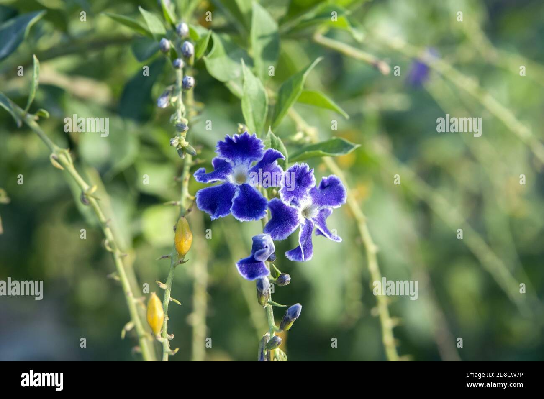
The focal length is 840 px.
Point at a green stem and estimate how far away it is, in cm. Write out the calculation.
Pixel: (105, 228)
Opposite edges: (18, 107), (153, 359)
Span in pixels = √((153 - 18)² + (359 - 107)²) = 286 px
Physical span ≈ 6.5 cm
Depth = focal length × physical span / span in pixels = 840 × 6.5 / 286 = 19.1 cm
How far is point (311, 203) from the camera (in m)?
0.178
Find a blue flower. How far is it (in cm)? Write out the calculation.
Pixel: (304, 208)
Opposite edges: (287, 257), (312, 170)
Span in pixels = √((312 - 287)² + (257 - 170)²) = 91 px
Physical span ≈ 1.9 cm
Depth = focal length × physical span / span in pixels = 840 × 1.9 / 91 = 17.5 cm
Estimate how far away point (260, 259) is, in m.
0.166
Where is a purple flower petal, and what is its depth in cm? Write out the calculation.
Pixel: (241, 148)
Opposite edges: (215, 149), (264, 148)
Span in pixels = √((264 - 215)² + (149 - 148)²) = 49 px
Physical span ≈ 1.0 cm
Depth = focal length × physical span / span in pixels = 840 × 1.0 / 49 = 17.1 cm
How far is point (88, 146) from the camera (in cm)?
23.9
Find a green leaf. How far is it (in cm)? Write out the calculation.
Pixel: (253, 101)
Opposite edges: (242, 60), (258, 134)
Span in pixels = √((258 - 242)² + (134 - 60)²) = 76 px
Physical span ≈ 1.7 cm
Depth = focal length × physical span / span in pixels = 840 × 1.7 / 76 = 18.8 cm
